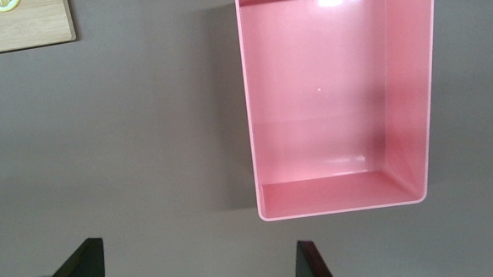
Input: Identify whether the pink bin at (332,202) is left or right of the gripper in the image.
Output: right
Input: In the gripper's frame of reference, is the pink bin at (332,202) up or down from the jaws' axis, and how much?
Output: 9.0 centimetres down
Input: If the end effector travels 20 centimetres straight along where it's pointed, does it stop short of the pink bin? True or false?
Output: true
